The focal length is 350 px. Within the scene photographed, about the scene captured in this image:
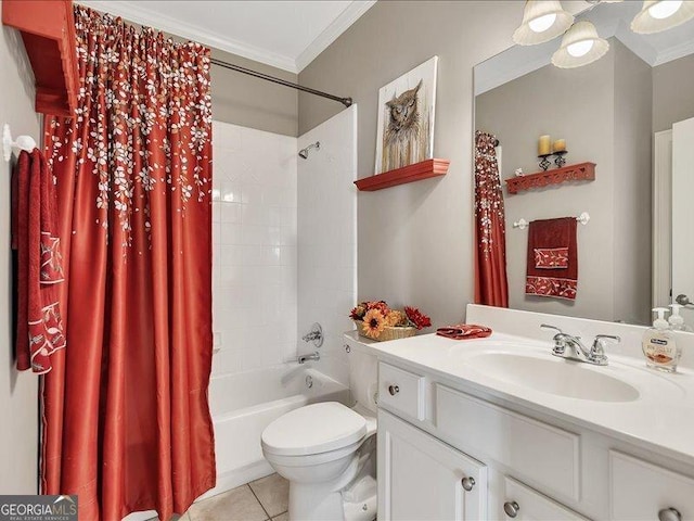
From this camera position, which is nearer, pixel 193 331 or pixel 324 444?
pixel 324 444

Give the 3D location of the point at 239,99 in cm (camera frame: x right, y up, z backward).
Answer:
(-74, 110, -241)

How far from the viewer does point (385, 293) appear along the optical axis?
1.86 metres

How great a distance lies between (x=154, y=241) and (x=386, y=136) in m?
1.23

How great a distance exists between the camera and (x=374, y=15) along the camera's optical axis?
1.91 metres

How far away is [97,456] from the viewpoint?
1.52 metres

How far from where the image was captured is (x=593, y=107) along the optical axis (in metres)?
1.12

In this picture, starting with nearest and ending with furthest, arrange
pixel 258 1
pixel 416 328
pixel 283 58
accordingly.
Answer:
pixel 416 328, pixel 258 1, pixel 283 58

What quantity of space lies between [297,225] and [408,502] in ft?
6.43

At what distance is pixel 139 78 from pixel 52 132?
46 cm

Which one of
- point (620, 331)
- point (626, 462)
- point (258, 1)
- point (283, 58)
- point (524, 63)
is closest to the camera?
point (626, 462)

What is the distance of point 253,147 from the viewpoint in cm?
247

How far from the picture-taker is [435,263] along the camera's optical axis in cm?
160

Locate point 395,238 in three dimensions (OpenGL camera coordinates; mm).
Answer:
(247, 114, -1803)

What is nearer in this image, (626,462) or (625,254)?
(626,462)

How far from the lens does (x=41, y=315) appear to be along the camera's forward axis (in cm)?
94

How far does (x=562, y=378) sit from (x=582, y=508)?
387 millimetres

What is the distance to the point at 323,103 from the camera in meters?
2.35

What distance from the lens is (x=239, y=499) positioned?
177cm

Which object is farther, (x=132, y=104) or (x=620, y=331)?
(x=132, y=104)

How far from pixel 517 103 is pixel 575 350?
896 mm

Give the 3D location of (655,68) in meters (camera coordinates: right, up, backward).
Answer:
(0.88, 0.55, -1.00)

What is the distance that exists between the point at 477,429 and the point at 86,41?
6.89 feet
